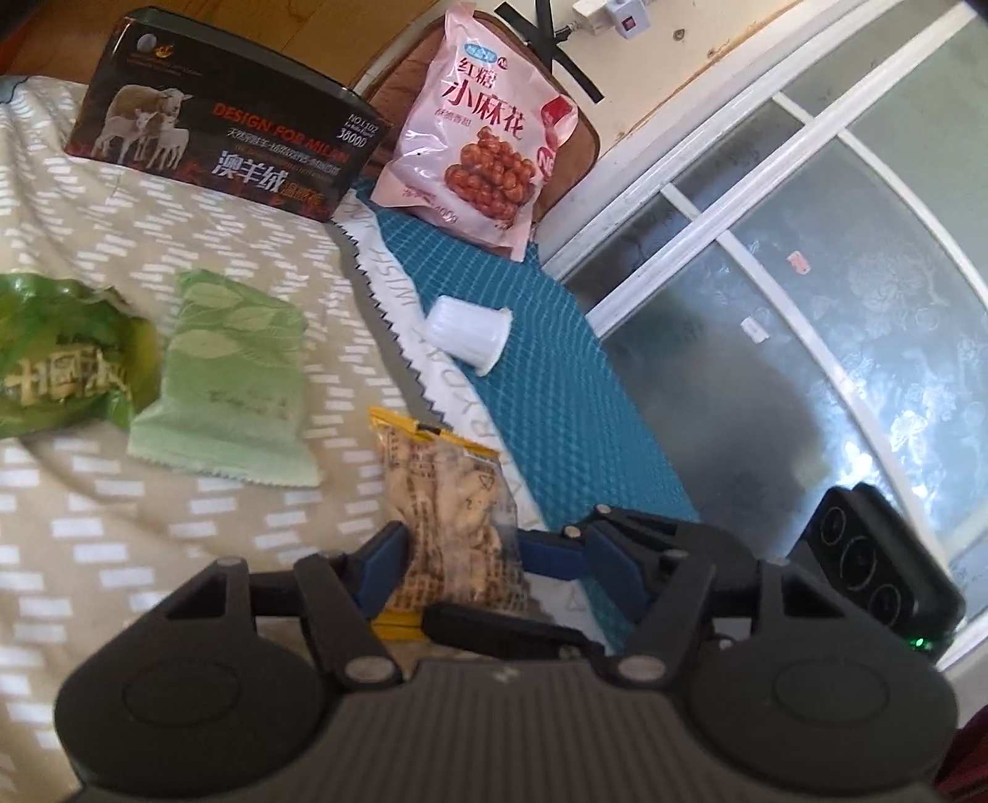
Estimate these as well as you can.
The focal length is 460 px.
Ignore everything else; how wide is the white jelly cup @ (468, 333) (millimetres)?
36 millimetres wide.
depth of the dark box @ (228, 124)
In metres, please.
It's roughly 0.183 metres from the lens.
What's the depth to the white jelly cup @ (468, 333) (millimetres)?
Close to 269 millimetres.
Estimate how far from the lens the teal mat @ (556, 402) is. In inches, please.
14.0 inches from the camera.
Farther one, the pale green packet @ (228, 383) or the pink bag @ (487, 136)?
That's the pink bag.
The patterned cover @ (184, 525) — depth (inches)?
It's about 4.2 inches away.
